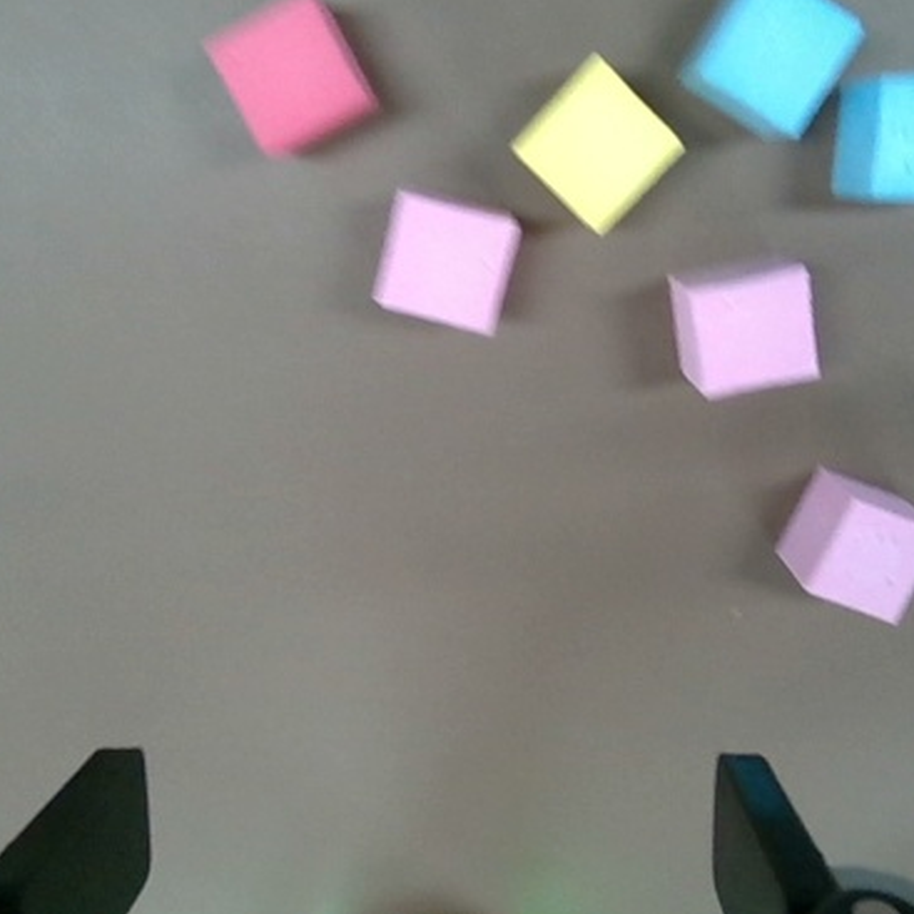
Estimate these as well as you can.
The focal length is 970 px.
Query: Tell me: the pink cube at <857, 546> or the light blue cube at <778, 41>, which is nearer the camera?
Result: The light blue cube is closer.
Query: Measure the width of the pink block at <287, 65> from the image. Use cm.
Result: Maybe 6.2 cm.
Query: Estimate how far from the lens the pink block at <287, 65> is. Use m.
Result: Around 0.483 m.
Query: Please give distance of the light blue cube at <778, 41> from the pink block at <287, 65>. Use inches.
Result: They're about 9.7 in apart.
